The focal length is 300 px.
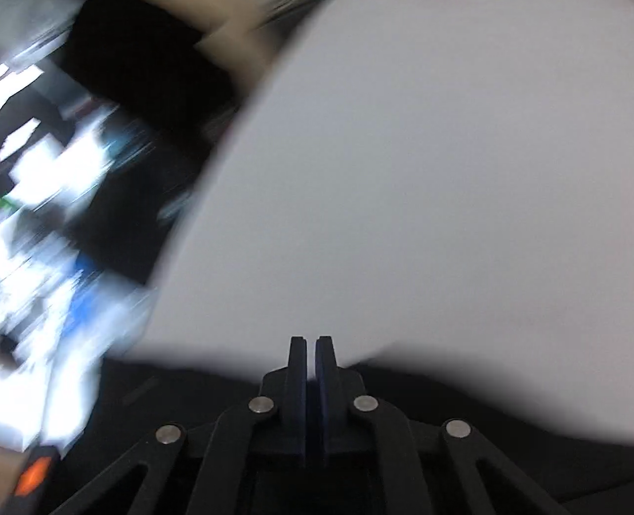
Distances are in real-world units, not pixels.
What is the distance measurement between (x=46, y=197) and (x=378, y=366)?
8.452 ft

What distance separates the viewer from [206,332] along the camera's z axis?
0.829ft

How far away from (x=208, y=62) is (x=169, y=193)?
2.284 ft

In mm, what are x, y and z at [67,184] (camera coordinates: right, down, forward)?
(-1902, -581, 1707)

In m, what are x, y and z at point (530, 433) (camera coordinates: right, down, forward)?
(0.106, 0.085, 0.103)

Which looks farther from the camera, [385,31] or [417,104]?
[385,31]

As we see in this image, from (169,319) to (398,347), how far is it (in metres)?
0.24

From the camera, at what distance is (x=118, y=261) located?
1.16m

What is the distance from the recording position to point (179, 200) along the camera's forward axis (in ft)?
4.65

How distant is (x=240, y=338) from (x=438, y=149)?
216 mm

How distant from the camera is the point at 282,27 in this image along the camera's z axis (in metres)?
1.17

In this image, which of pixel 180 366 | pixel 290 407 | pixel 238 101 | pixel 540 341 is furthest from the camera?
pixel 238 101

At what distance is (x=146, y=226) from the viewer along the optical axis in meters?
1.29

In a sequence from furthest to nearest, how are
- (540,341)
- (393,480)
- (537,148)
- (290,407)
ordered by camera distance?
(537,148) > (540,341) > (290,407) > (393,480)

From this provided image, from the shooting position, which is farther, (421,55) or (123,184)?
(123,184)

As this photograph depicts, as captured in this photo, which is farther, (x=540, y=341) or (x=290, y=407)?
(x=540, y=341)

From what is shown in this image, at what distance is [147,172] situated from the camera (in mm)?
1266

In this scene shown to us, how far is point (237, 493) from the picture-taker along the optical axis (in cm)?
4.9

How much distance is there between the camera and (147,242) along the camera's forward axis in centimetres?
129.2

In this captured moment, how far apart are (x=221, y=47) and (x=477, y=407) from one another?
1.28m

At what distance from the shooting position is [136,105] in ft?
2.86

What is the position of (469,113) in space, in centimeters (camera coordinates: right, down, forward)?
(13.0, -12.2, 21.6)

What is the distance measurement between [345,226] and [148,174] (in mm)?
1389
